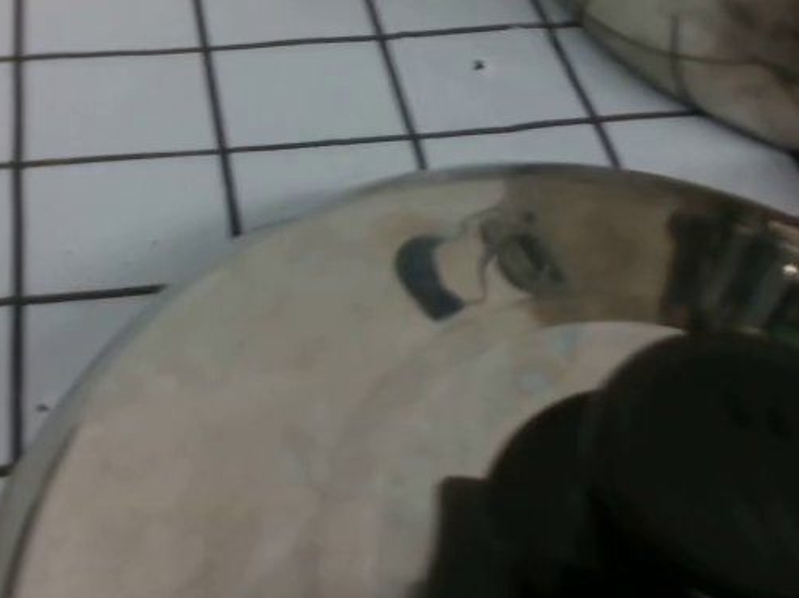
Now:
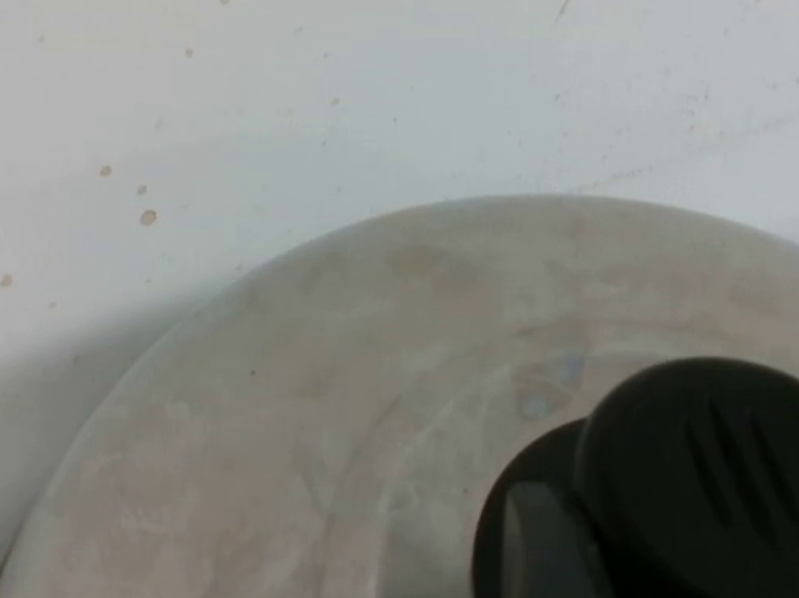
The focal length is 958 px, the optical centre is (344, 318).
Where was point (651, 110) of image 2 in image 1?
out of view
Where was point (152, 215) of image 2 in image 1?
out of view
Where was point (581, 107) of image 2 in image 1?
out of view
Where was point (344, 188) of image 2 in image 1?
out of view
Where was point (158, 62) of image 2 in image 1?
out of view
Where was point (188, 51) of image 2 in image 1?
out of view
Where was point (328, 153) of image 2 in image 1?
out of view
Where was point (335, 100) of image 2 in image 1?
out of view
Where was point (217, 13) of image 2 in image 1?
out of view
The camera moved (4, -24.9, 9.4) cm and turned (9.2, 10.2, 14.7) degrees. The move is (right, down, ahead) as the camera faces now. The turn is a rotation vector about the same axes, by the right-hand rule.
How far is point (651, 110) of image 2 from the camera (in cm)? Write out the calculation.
In image 1: out of view, so can't triangulate
Estimated depth ≈ 37.7 cm
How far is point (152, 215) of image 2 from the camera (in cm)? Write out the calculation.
In image 1: out of view, so can't triangulate
Estimated depth ≈ 28.9 cm
